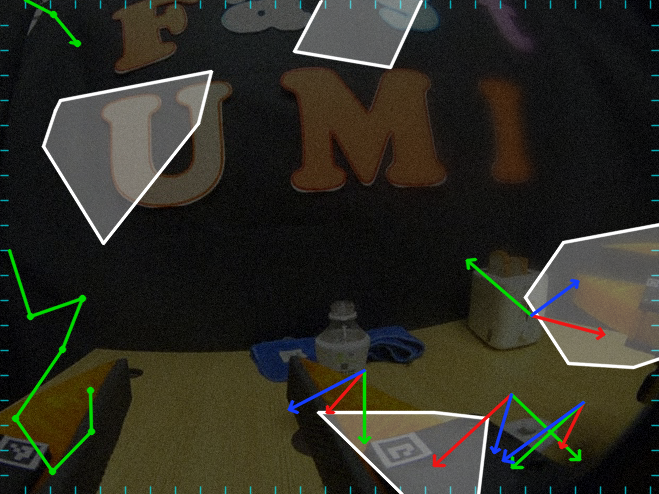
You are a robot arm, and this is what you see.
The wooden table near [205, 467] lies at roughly 28.9 cm from the camera.
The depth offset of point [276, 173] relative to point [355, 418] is 55.0 cm.
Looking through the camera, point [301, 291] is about 70.5 cm away.
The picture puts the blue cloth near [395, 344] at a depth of 62.4 cm.
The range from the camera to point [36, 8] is 54.3 cm.
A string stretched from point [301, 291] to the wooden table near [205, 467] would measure 45.7 cm.
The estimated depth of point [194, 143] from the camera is 62.6 cm.
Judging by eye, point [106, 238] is 59.1 cm from the camera.
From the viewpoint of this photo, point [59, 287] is 57.4 cm away.
